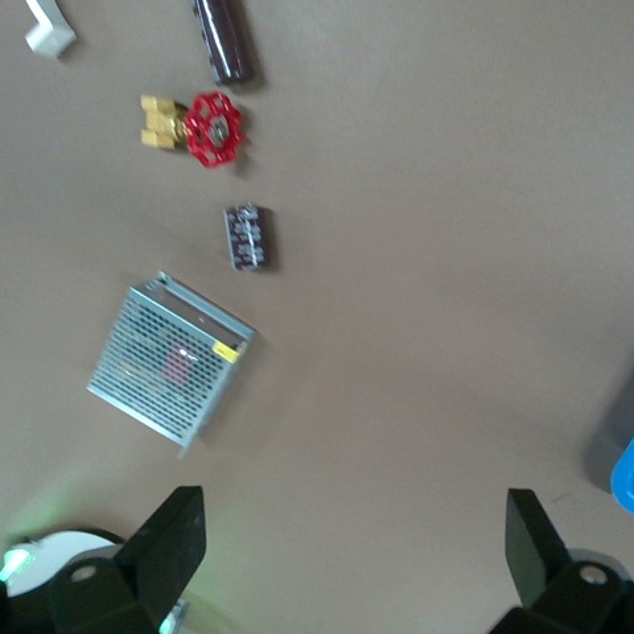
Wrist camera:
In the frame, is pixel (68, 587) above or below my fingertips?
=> below
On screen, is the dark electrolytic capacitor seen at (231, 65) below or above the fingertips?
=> above
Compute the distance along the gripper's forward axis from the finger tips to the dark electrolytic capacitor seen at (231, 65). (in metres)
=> around 0.208 metres
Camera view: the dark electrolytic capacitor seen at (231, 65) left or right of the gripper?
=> left
